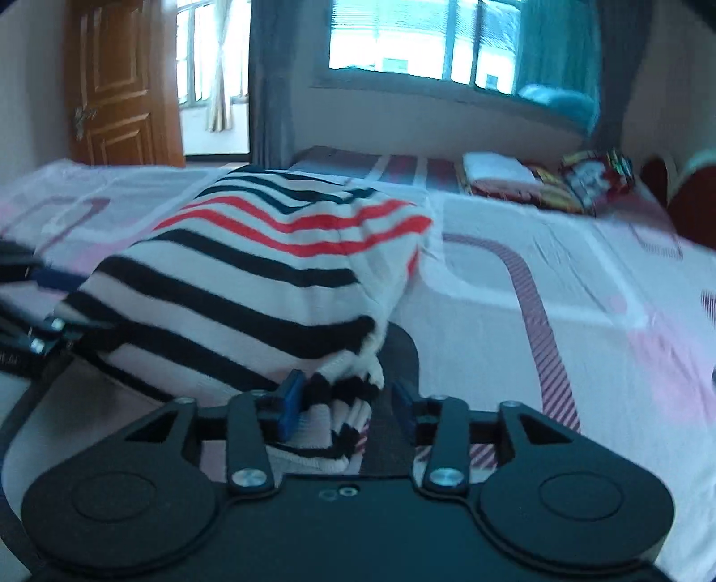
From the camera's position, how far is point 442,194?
44.4 cm

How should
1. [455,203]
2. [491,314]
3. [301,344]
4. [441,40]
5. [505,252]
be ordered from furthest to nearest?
[441,40]
[455,203]
[505,252]
[491,314]
[301,344]

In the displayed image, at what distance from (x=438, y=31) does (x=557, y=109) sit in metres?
0.83

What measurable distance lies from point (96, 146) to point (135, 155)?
332mm

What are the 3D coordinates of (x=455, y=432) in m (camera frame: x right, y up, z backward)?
(0.025, -0.031, -0.075)

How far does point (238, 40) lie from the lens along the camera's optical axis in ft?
8.37

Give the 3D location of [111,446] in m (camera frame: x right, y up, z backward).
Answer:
(-0.058, -0.034, -0.058)

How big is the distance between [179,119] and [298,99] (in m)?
1.09

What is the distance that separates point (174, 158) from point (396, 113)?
1643 mm

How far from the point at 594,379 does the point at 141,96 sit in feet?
8.28

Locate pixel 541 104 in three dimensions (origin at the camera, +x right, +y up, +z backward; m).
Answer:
(1.080, 1.166, -1.435)

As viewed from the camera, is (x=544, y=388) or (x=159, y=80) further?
(x=159, y=80)

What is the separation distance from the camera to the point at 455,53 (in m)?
1.42

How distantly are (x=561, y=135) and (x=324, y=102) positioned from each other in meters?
1.40

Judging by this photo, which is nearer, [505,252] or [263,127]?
[505,252]

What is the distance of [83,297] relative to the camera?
0.16 metres

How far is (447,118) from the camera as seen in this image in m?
1.59

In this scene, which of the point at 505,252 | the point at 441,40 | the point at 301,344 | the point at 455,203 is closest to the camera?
the point at 301,344

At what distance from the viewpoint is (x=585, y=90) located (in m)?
1.40

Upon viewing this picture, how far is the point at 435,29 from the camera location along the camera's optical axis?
1358 millimetres

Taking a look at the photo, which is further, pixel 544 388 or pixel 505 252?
pixel 505 252

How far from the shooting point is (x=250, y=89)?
4.877 ft

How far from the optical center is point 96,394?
0.560ft
